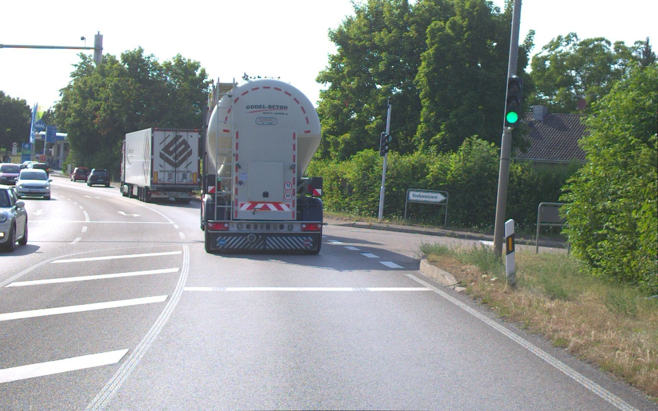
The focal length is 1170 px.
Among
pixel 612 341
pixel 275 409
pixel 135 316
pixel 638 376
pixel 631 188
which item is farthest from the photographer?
pixel 631 188

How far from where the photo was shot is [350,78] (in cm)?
5644

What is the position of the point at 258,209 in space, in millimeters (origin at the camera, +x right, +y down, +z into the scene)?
(-1418, 160, 24476)

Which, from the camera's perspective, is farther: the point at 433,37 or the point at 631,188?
the point at 433,37

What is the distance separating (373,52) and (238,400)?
47.5m

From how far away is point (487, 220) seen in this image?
42.8m

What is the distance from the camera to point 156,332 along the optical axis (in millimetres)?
11965

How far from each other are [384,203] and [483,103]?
227 inches

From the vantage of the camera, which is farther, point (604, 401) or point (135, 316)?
point (135, 316)

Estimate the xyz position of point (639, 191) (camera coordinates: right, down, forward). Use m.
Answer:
(4.84, -0.14, 18.17)

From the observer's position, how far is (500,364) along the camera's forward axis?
33.3 ft

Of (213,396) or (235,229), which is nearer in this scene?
(213,396)

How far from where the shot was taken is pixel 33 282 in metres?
17.6

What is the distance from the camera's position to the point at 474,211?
43.0 meters

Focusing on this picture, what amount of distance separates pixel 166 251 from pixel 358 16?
35.2m

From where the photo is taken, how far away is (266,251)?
25.5m

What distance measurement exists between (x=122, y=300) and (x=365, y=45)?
135 feet

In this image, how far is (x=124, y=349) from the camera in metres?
10.8

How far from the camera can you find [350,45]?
56609 millimetres

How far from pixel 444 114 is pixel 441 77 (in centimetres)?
154

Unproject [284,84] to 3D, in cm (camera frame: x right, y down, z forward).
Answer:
(-90, -245, 2486)

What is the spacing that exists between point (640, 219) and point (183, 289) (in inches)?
280

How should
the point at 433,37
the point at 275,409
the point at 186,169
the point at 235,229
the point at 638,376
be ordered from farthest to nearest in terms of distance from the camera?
1. the point at 186,169
2. the point at 433,37
3. the point at 235,229
4. the point at 638,376
5. the point at 275,409
